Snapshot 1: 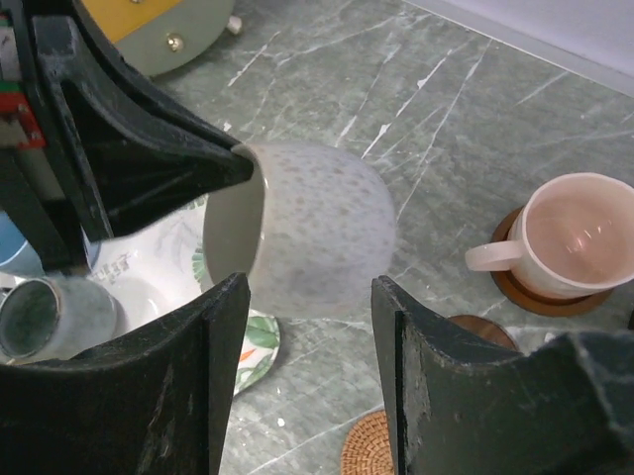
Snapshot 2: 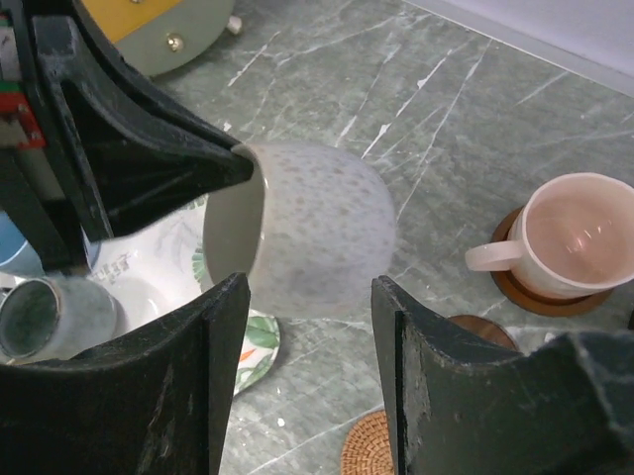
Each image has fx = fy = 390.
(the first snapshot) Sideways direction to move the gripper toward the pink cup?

Right.

